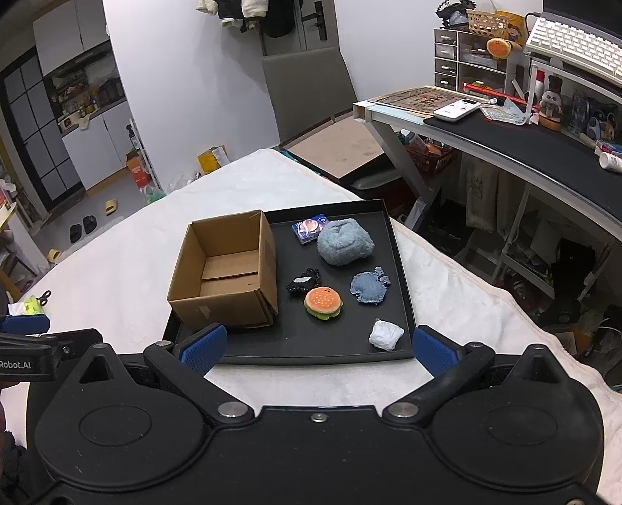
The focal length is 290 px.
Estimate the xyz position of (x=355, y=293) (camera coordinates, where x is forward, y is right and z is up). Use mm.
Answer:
(468, 60, -59)

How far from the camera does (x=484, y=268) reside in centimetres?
97.4

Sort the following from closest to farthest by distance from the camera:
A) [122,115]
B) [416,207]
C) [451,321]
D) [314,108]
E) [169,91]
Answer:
[451,321], [416,207], [314,108], [169,91], [122,115]

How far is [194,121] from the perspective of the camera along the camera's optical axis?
148.6 centimetres

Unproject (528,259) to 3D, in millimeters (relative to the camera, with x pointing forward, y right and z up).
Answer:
(661, 590, -7)

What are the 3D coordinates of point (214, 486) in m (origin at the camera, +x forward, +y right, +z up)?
(0.034, -0.017, -0.038)

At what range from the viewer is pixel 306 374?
383 millimetres

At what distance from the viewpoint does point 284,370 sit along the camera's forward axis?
0.39m

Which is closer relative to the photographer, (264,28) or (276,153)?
(276,153)

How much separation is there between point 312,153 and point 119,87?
8.377 ft

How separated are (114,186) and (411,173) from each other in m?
2.55

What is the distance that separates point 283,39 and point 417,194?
117.9 centimetres

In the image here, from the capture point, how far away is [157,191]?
1544mm

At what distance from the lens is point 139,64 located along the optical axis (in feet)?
3.58

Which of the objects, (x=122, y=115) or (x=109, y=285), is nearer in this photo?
(x=109, y=285)

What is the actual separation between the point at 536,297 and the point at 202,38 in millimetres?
2008

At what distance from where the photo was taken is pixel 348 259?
49.4 cm

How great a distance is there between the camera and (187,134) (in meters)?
1.51

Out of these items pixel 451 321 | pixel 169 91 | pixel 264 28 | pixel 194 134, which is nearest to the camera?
pixel 451 321

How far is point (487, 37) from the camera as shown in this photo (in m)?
0.43

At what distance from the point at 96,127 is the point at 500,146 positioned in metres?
2.94

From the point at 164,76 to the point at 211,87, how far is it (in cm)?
30.7

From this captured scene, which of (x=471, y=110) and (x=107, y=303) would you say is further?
(x=107, y=303)
